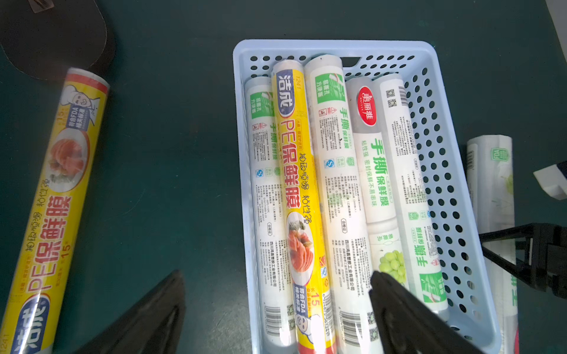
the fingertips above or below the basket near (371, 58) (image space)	below
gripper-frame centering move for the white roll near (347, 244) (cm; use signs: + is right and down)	[6.5, 5.9]
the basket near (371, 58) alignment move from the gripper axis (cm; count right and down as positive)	[11.3, -9.6]
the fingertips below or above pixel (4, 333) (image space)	above
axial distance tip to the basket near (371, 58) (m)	0.221
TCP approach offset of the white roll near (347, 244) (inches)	3.2
